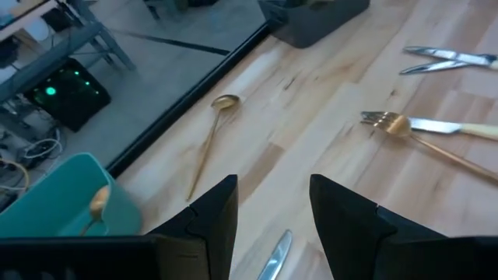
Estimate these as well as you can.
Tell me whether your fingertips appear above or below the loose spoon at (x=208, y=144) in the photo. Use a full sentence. In the photo, the fingertips are below the loose spoon at (x=208, y=144).
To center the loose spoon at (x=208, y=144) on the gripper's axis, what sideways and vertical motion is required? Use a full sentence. To center the loose spoon at (x=208, y=144) on the tool axis, the gripper moves 8.0 cm left and 8.5 cm down.
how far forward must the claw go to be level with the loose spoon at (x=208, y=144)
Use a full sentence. Along the gripper's pointing direction, the loose spoon at (x=208, y=144) lies ahead of the fingertips by 28.1 cm.
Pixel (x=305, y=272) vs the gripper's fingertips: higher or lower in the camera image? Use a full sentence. Pixel (x=305, y=272) is lower in the camera image.
